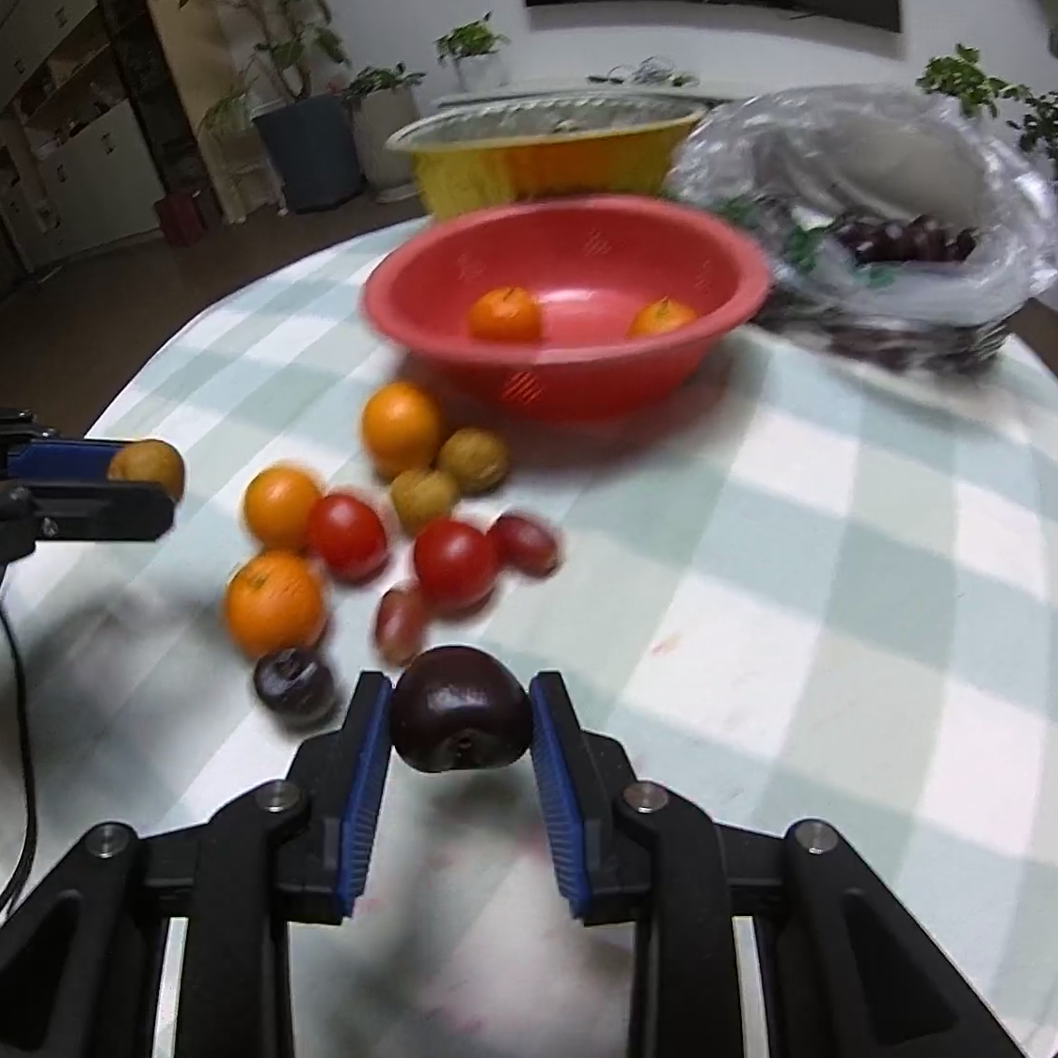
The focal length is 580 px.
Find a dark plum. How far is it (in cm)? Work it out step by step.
Pixel: (458, 708)
Endpoints: (390, 709), (530, 709)
Size in the image = 530 - 390 = 140 px
Real size ≈ 2.8 cm
Depth = focal length × real size / size in the image = 580 × 2.8 / 140 = 11.6 cm
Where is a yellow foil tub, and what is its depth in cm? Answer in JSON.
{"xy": [550, 149], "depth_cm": 28.3}
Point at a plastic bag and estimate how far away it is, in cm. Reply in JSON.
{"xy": [878, 164], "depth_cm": 24.5}
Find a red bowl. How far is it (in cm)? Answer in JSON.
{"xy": [728, 268], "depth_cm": 23.7}
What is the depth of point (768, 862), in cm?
6.4
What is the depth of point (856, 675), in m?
0.15
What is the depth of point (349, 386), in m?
0.31
